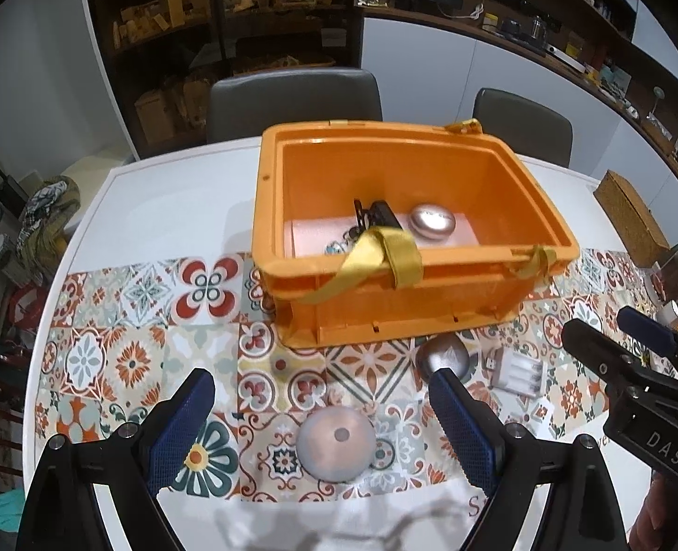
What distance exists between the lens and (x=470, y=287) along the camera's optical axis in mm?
241

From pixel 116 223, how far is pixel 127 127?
0.719 m

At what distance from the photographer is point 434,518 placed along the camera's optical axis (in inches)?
7.79

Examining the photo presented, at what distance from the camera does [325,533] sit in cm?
18.8

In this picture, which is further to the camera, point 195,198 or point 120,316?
point 195,198

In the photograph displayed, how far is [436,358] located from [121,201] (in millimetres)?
575

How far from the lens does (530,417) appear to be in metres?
0.255

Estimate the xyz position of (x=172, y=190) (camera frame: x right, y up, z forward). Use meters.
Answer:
(-0.289, 0.154, 0.430)

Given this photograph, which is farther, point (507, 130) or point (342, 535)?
point (507, 130)

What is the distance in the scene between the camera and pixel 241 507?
0.644ft

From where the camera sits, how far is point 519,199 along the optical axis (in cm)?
27.6

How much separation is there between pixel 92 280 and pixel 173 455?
41.8 centimetres

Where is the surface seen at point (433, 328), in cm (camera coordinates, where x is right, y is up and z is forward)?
(10.3, -5.6, 29.6)

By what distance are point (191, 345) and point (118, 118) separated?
39.65 inches

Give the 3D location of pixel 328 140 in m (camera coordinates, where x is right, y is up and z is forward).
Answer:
(-0.010, 0.145, 0.283)

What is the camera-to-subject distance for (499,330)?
31.6cm

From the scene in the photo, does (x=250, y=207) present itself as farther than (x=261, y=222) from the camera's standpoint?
Yes

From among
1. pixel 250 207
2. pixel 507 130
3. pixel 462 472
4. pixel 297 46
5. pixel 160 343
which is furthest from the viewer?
pixel 297 46

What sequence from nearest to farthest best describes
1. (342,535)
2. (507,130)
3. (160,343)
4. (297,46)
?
(342,535) → (160,343) → (507,130) → (297,46)

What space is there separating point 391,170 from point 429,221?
0.083m

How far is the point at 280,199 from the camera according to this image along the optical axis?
0.227 m

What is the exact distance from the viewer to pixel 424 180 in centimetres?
34.3

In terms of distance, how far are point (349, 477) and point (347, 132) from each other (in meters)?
0.335
